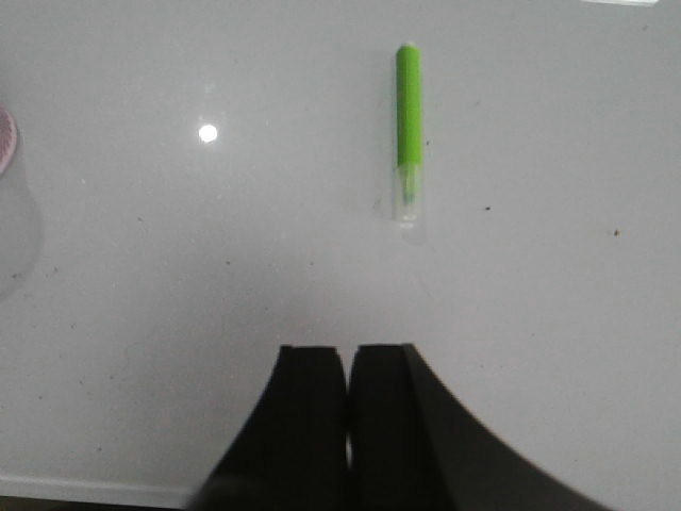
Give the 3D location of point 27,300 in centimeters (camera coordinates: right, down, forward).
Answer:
(-18.2, 3.4, 31.1)

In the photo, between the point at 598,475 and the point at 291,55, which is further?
the point at 291,55

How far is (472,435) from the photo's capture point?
8.4cm

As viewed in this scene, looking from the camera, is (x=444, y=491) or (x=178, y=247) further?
(x=178, y=247)

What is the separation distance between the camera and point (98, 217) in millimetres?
328

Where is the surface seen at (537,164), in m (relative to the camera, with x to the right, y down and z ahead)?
(0.133, -0.052, 0.350)

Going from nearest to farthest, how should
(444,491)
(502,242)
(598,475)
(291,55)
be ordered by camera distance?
1. (444,491)
2. (598,475)
3. (502,242)
4. (291,55)

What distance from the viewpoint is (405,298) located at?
0.317 metres

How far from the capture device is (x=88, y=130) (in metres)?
0.348

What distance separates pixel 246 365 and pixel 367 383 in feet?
0.699

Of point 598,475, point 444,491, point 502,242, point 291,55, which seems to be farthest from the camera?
point 291,55

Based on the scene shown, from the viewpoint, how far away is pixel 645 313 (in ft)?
1.046

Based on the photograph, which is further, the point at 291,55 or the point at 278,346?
the point at 291,55

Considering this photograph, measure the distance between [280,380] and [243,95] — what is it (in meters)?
0.295

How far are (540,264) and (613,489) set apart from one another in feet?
0.423

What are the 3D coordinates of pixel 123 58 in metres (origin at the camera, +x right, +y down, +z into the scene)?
(-0.148, -0.129, 0.368)

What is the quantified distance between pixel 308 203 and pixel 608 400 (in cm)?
21.1

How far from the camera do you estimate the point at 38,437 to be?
11.27 inches

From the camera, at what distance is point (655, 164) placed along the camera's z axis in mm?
353

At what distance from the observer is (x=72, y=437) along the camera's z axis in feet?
0.941

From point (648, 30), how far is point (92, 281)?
16.68 inches

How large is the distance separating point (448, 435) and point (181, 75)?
0.341m

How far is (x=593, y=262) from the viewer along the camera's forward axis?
12.95 inches
